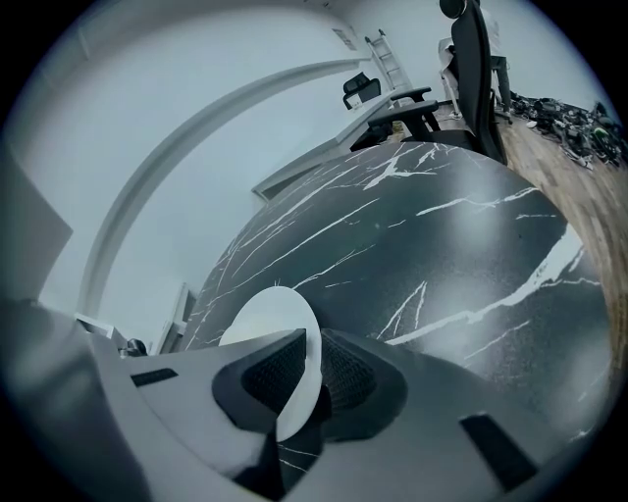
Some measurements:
The z-distance from the camera to the plate @ [277, 309] is 0.143 meters.
From the viewpoint of this photo, the spot at [262, 243] is 0.317 meters away.
Depth-wise, of the spot at [303, 156] and the spot at [385, 204], the nearer is the spot at [385, 204].
From the viewpoint of this photo, the spot at [376, 163] is 0.223 meters away.
The z-distance from the camera to the spot at [232, 315] is 0.224 meters.
Seen from the camera, the spot at [337, 254] lies at a depth of 0.159 meters.
Relative to the camera, the spot at [345, 230] sits at a depth of 0.173 meters.
